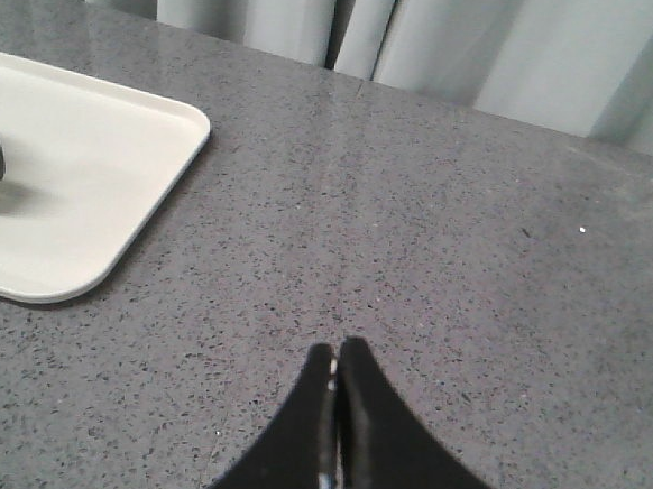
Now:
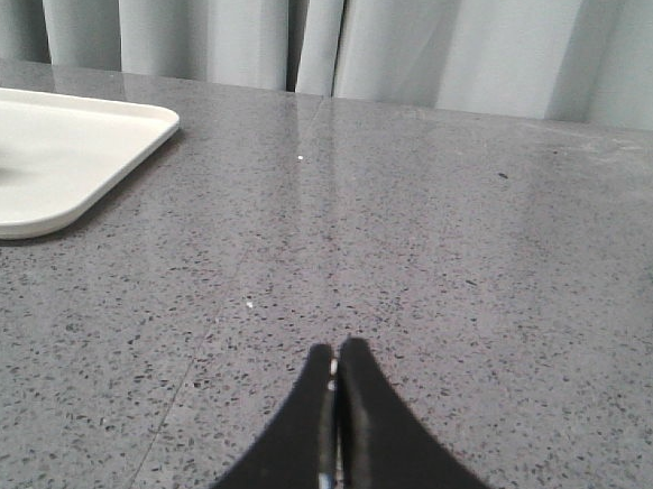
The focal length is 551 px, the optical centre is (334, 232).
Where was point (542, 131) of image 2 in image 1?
[581, 160]
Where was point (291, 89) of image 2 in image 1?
[330, 64]
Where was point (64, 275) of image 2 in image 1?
[94, 357]
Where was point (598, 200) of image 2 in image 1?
[614, 280]
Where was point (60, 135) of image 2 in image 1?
[92, 135]
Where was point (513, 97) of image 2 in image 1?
[561, 108]
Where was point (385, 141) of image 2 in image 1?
[416, 166]
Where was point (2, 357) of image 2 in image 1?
[40, 467]
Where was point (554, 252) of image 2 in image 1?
[554, 360]
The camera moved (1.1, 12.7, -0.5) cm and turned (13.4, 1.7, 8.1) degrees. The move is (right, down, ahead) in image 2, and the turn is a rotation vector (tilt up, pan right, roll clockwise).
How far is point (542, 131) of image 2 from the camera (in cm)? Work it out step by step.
Match in image 1: (581, 160)
Lens distortion: small
Corrected for the turn = (581, 160) rotated by (-13.4, -1.7, -8.1) degrees = (556, 257)
Parallax in y = 257 - 131 = 126 px
Pixels from centre = 257 - 232 = 25 px
Depth = (focal length * move down - pixels from centre * move ahead) / parallax = (551 * 12.7 - 25 * (-0.5)) / 126 = (6997.7 - (-12.5)) / 126 = 7010.2 / 126 = 55.6 cm
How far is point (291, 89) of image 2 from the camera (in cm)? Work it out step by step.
Match in image 1: (330, 64)
Lens distortion: small
Corrected for the turn = (330, 64) rotated by (-13.4, -1.7, -8.1) degrees = (300, 200)
Parallax in y = 200 - 89 = 111 px
Pixels from centre = 200 - 232 = -32 px
Depth = (focal length * move down - pixels from centre * move ahead) / parallax = (551 * 12.7 - (-32) * (-0.5)) / 111 = (6997.7 - 16) / 111 = 6981.7 / 111 = 62.9 cm
